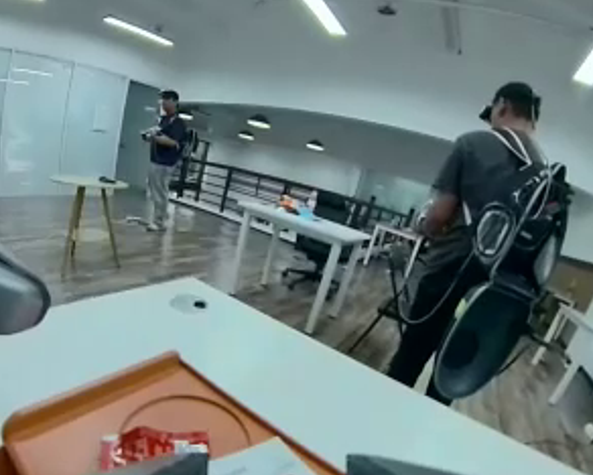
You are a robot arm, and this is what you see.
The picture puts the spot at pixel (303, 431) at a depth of 0.27 m.
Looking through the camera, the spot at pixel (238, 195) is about 5.62 m away.
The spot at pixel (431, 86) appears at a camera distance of 3.74 m.
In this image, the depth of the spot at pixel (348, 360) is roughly 0.43 m.
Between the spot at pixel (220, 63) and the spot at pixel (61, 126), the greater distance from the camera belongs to the spot at pixel (220, 63).
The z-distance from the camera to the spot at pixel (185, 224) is 4.35 m.
